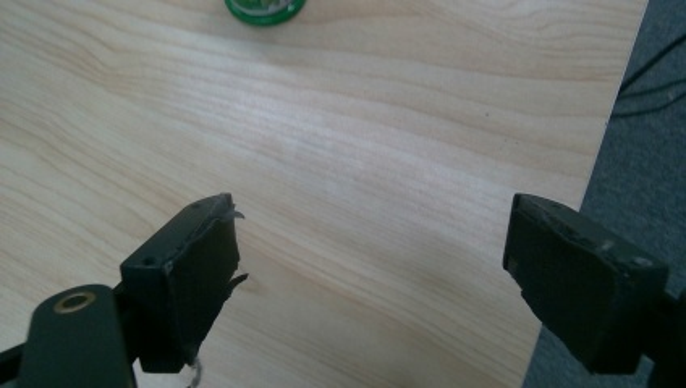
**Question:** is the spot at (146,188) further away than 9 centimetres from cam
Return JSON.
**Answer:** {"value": true}

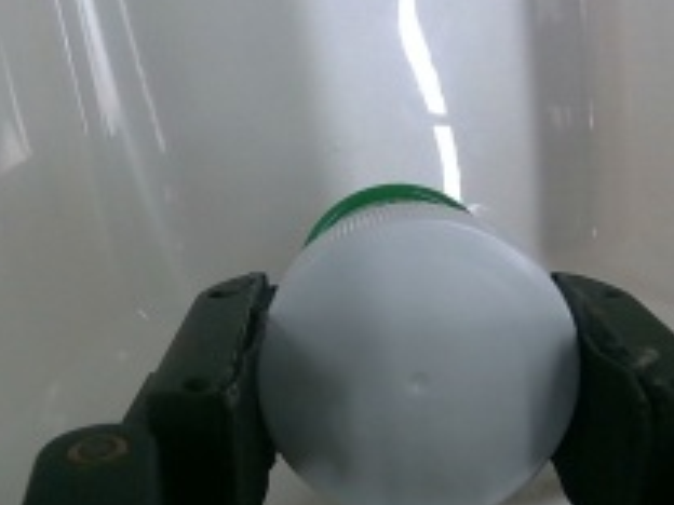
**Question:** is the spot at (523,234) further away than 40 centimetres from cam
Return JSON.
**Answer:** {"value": false}

